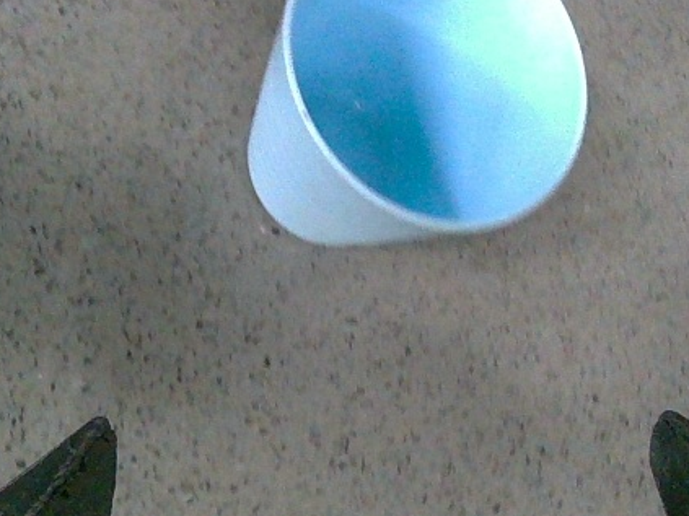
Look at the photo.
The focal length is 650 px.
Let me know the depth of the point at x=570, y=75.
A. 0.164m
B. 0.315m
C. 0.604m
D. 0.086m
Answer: A
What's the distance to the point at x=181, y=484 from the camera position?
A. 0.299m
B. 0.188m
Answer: B
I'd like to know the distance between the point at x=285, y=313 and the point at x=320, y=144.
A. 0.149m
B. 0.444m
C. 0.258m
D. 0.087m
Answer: D
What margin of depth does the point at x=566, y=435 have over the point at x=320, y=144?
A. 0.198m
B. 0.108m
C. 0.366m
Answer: B
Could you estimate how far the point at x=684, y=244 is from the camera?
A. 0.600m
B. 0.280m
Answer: B
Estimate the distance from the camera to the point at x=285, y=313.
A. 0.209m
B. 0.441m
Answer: A
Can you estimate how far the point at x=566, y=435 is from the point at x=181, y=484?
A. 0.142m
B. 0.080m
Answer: A
